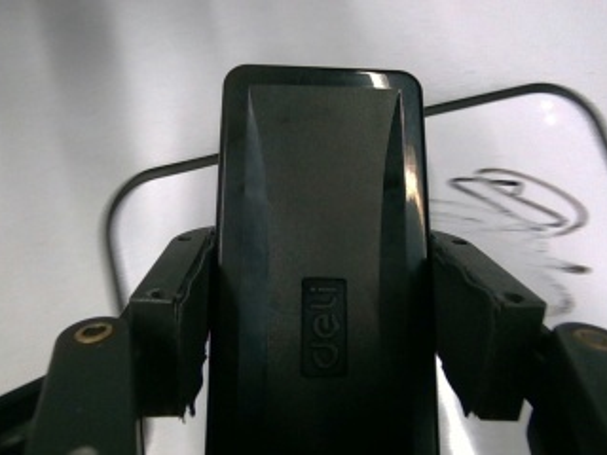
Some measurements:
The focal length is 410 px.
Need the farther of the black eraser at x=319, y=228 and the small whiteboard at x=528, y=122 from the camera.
the small whiteboard
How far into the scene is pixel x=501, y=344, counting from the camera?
6.4cm
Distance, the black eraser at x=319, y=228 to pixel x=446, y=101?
8.4cm
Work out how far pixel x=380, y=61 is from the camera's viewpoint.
14.0cm
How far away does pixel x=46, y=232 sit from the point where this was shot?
11.4cm
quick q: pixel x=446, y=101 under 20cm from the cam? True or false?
true
